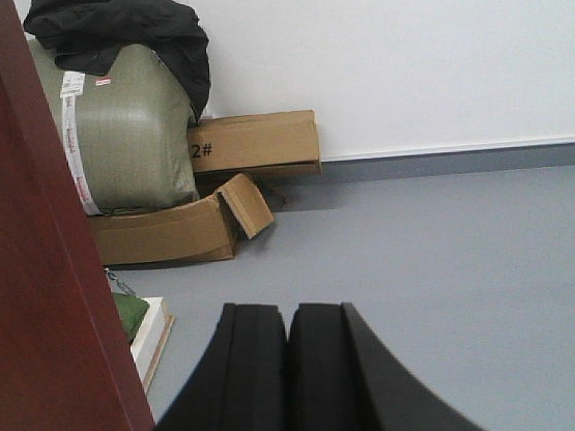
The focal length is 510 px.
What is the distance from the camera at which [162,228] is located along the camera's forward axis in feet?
5.55

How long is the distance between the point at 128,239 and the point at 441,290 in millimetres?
1019

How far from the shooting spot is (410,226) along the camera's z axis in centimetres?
186.5

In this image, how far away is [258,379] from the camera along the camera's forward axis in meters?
0.09

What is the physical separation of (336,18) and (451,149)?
714 millimetres

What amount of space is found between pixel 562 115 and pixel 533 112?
4.48 inches

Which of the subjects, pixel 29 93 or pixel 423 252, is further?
pixel 423 252

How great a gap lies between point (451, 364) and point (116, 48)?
143.0 cm

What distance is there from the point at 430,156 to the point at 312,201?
530mm

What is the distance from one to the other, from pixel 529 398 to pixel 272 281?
31.48 inches

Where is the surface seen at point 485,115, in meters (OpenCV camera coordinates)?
(0.791, -0.401, 2.054)

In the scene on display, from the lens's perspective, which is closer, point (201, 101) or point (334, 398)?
point (334, 398)

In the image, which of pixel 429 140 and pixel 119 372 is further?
pixel 429 140

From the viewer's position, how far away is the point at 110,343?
48.8 centimetres

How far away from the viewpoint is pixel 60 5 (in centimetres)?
172.6

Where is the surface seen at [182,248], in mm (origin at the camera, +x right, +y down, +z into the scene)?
(-355, 111, 1746)

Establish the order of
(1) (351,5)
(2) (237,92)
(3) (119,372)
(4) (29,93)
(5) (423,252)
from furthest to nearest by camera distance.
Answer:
(2) (237,92) → (1) (351,5) → (5) (423,252) → (3) (119,372) → (4) (29,93)

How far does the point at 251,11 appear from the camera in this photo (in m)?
1.92

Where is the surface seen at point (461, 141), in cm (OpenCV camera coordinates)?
(71.8, -30.6, 211.8)

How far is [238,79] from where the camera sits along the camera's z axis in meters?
2.05

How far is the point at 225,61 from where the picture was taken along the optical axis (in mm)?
2022

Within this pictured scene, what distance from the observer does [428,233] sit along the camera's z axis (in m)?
1.81

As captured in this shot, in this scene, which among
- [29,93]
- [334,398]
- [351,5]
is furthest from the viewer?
[351,5]
